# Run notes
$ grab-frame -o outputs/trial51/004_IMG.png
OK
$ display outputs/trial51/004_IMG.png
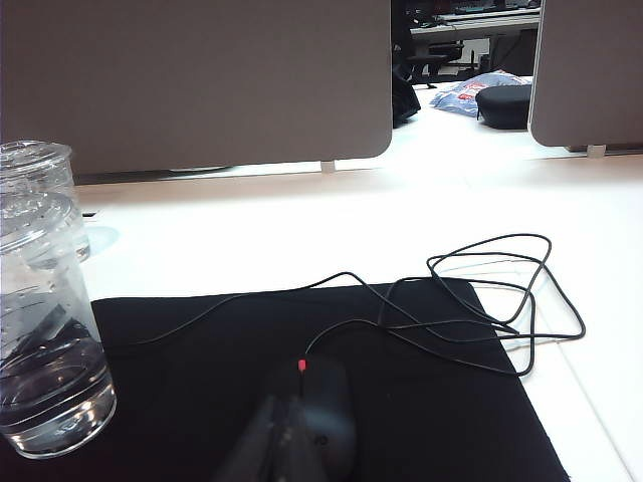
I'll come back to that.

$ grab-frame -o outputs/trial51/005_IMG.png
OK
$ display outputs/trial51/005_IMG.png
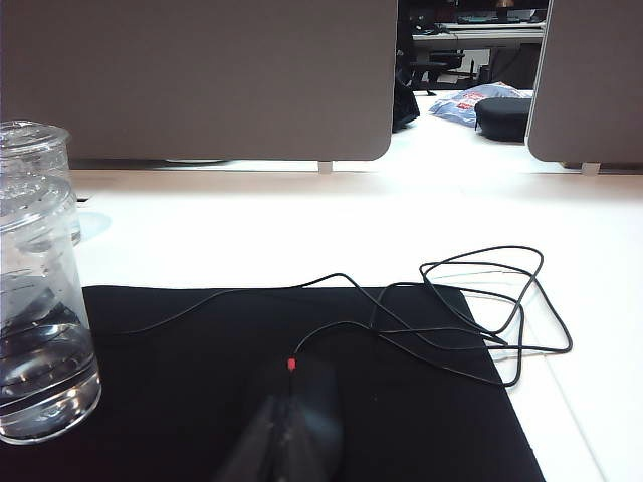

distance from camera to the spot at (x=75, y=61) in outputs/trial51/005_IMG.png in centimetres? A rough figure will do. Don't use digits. Sixty-seven centimetres
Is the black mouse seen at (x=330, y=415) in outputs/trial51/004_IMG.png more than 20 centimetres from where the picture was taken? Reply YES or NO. YES
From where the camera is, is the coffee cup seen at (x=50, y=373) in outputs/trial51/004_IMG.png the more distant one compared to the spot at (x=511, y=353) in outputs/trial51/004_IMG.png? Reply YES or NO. NO
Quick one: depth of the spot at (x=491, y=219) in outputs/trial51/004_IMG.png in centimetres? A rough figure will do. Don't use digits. Fifty-three centimetres
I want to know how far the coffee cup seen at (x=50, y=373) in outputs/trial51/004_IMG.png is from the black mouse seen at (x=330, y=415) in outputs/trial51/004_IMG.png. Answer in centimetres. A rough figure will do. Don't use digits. Sixteen centimetres
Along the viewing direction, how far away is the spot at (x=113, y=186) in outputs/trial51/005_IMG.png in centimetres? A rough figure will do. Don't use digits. Sixty-eight centimetres
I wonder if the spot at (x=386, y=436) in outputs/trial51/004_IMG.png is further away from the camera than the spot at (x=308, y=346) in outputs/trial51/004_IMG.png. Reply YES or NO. NO
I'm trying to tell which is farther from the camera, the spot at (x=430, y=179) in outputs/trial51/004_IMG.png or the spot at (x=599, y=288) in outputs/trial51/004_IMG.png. The spot at (x=430, y=179) in outputs/trial51/004_IMG.png
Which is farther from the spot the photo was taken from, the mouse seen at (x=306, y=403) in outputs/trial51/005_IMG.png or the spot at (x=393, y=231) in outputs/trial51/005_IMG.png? The spot at (x=393, y=231) in outputs/trial51/005_IMG.png
